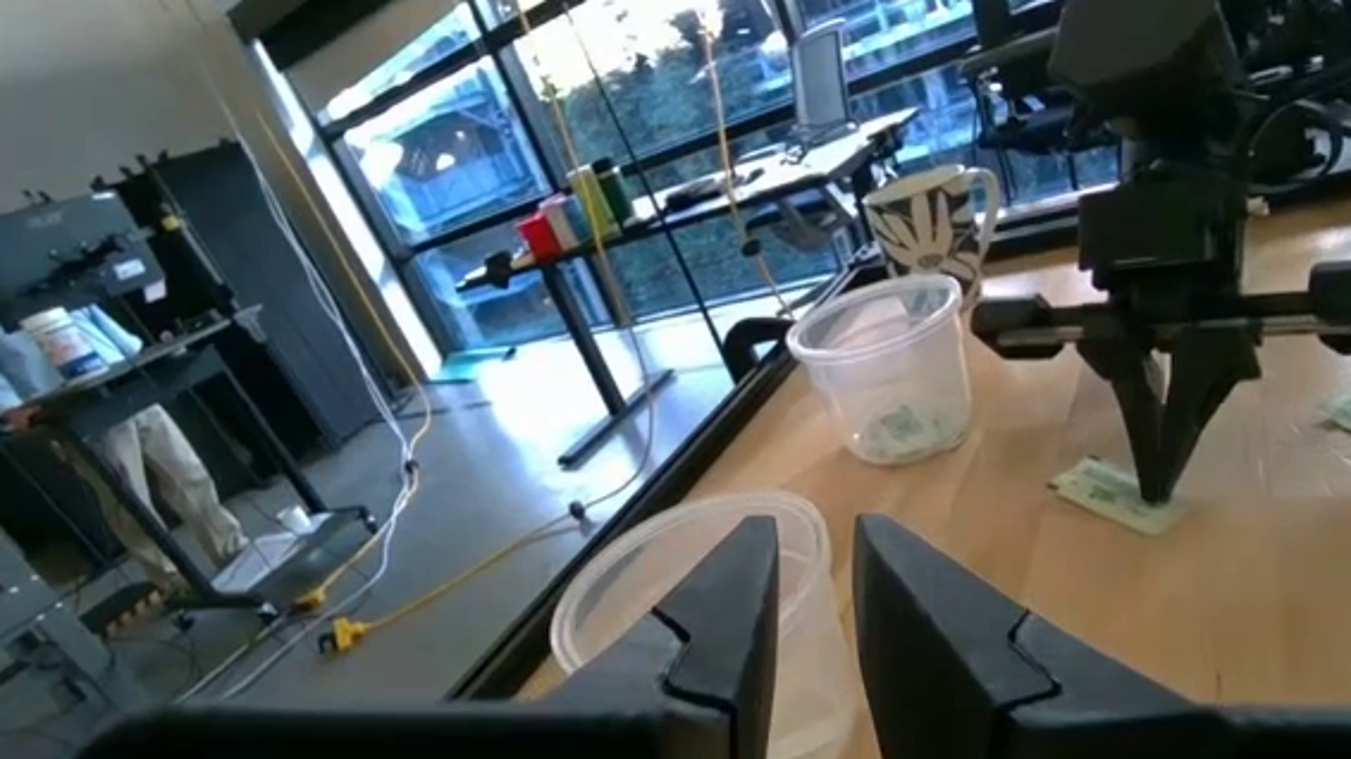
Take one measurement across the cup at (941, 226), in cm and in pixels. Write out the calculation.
Actual size ≈ 10.9 cm
Edges: (864, 204), (990, 240)
Size in the image = √((990 − 864)² + (240 − 204)²) = 131 px
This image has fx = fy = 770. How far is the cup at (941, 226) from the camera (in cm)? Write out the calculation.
Depth = focal length × actual size / size in the image = 770 × 10.9 / 131 = 64.1 cm
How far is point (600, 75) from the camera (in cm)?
354.1
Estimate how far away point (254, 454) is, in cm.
373.8
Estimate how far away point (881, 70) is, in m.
3.216
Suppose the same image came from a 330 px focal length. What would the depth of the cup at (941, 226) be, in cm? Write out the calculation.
Depth = focal length × actual size / size in the image = 330 × 10.9 / 131 = 27.5 cm
